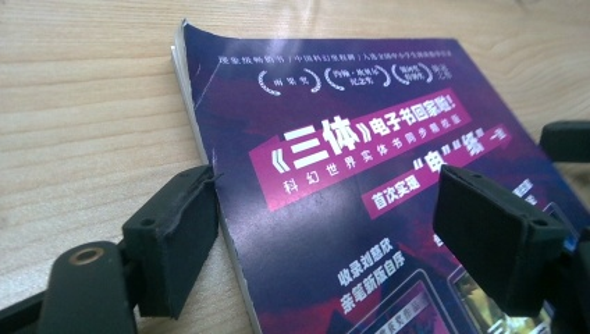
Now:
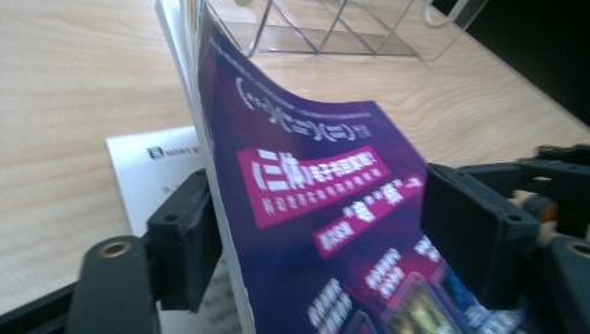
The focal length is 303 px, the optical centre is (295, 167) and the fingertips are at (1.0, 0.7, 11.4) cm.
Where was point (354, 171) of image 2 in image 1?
[429, 118]
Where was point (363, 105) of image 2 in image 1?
[445, 43]
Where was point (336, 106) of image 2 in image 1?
[413, 43]
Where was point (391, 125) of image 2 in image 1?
[475, 69]
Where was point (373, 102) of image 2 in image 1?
[456, 40]
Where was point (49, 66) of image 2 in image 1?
out of view
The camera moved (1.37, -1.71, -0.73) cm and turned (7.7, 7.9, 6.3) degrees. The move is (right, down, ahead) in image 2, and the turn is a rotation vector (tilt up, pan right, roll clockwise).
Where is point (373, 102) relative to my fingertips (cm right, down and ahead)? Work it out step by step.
Match in image 1: (456, 40)
Lens distortion: small
Without the rotation = (456, 40) rotated by (-7.7, -7.9, -6.3) degrees = (389, 78)
Disparity in y = 78 − 102 = -24 px
Pixels from centre = 78 − 167 = -89 px
Depth = (focal length × move down − pixels from centre × move ahead) ÷ disparity = (303 × (-1.71) − (-89) × (-0.73)) ÷ (-24) = (-518.13 − 64.97) ÷ (-24) = -583.1 ÷ (-24) = 24.3 cm
Right of the camera = (x − centre x) × depth ÷ focal length = (373 − 295) × 24.3 ÷ 303 = 6.3 cm
Down from the camera = (y − centre y) × depth ÷ focal length = (102 − 167) × 24.3 ÷ 303 = -5.2 cm
Offset = (right, down, depth) − fingertips = (6.3, -5.2, 24.3) − (1.0, 0.7, 11.4) = (5.3, -5.9, 12.9) cm
Between the fingers? no
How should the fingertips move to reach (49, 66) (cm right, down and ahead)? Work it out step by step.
Match in image 1: out of view, so can't triangulate
Depth ≈ 15.6 cm
Right of the camera ≈ -12.8 cm
Down from the camera ≈ -5.3 cm
Offset = (right, down, depth) − fingertips = (-12.8, -5.3, 15.6) − (1.0, 0.7, 11.4) = (-13.8, -6.0, 4.2) cm
Between the fingers? no
